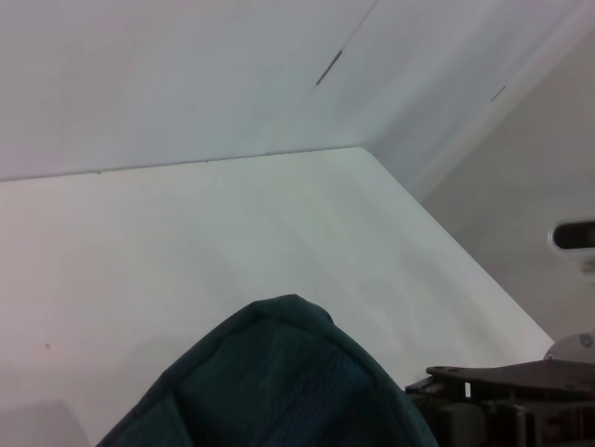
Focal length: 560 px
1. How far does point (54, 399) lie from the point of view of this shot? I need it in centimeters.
31.3 cm.
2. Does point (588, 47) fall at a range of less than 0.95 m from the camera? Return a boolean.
False
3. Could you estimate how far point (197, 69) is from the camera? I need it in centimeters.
43.0 cm.
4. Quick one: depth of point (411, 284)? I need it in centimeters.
65.8 cm.
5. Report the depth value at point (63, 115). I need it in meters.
0.379 m.
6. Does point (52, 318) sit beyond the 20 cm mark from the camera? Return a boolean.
True
